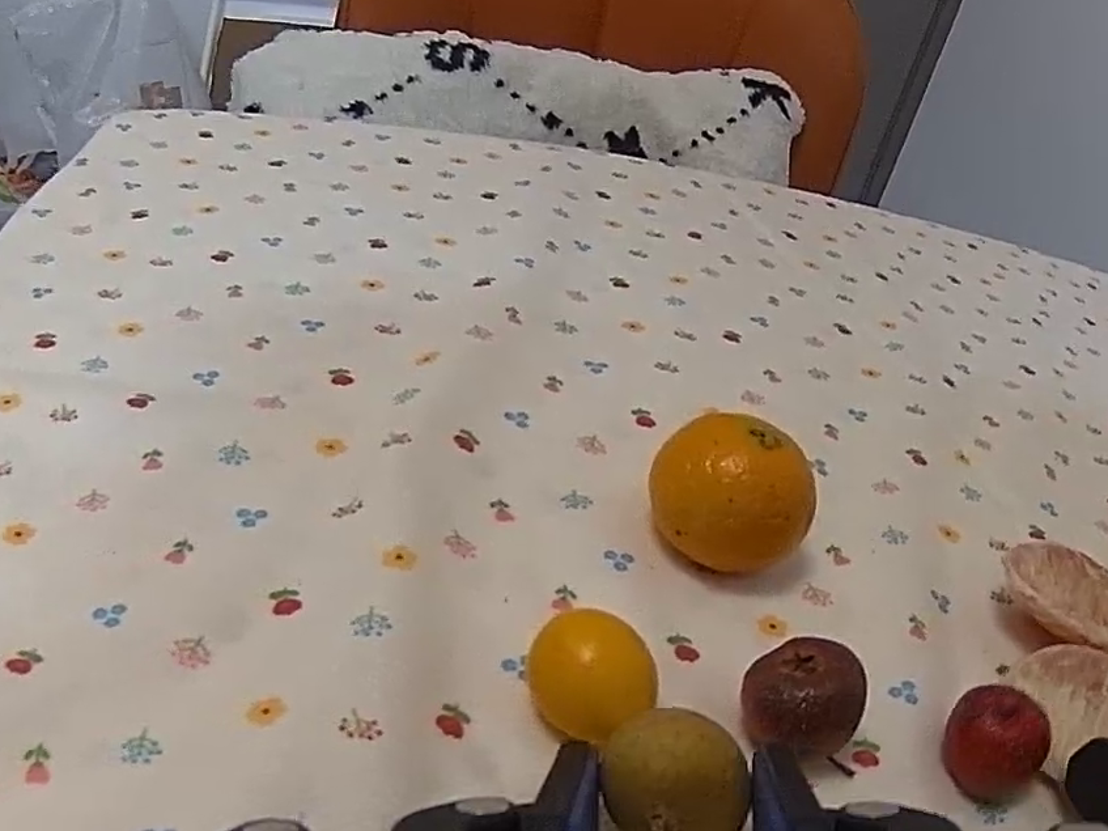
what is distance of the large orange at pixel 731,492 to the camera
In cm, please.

Around 22.1 centimeters

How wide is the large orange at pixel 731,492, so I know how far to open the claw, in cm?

Around 4.0 centimeters

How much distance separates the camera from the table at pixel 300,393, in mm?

Around 242 millimeters

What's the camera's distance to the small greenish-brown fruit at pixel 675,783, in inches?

Around 5.8 inches

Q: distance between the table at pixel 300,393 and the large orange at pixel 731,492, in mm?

Around 118 millimeters

